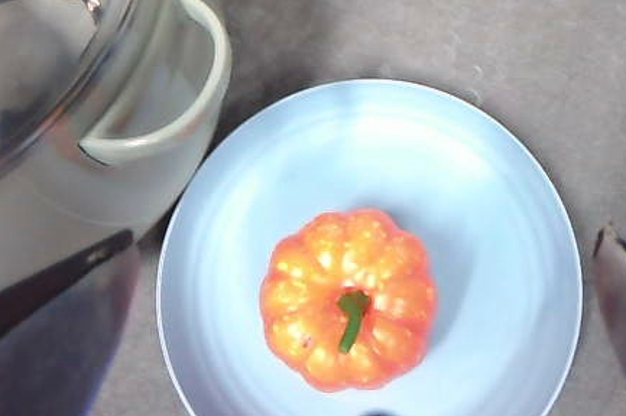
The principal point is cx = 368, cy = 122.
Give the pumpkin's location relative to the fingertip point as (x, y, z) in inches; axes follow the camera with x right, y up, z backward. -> (-0.4, -1.9, -5.4)
